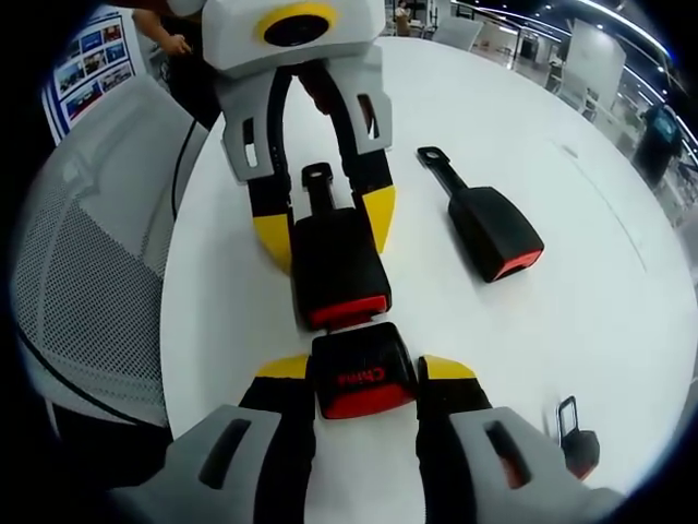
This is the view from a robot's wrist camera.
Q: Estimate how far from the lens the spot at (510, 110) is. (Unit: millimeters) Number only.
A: 319
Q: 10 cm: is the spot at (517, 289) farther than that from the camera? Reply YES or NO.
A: YES
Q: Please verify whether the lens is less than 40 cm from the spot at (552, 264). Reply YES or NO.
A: YES
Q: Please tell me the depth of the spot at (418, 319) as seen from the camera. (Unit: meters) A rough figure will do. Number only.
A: 0.14
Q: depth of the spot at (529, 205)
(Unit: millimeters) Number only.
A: 188
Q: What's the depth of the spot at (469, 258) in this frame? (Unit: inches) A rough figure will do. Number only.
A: 6
